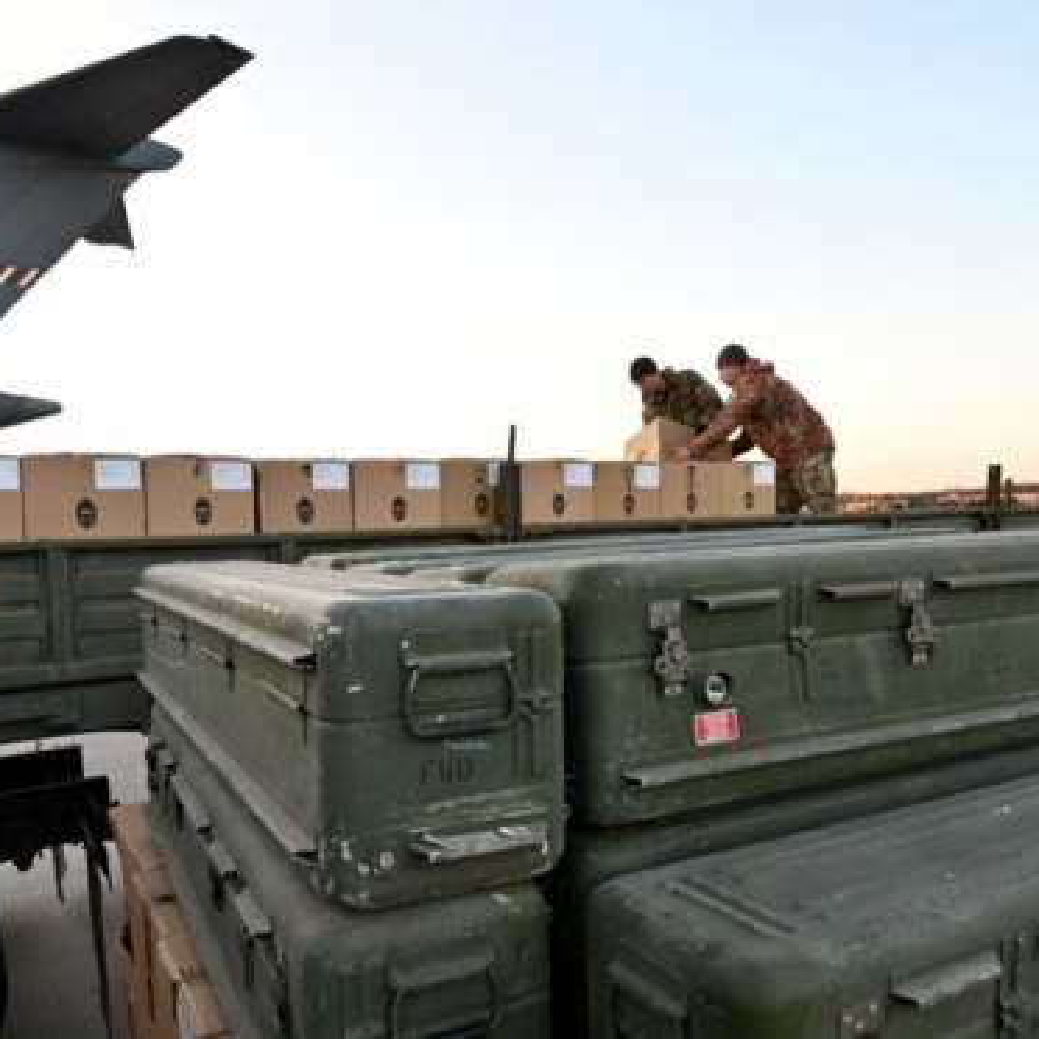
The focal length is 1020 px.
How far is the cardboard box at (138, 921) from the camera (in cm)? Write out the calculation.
Opposite edges: (149, 868), (144, 964)
Physical size ≈ 30.6 cm
Apparent size = √((149 - 144)² + (964 - 868)²) = 96 px
Distance = focal length · physical size / apparent size = 1020 · 30.6 / 96 = 325.1 cm
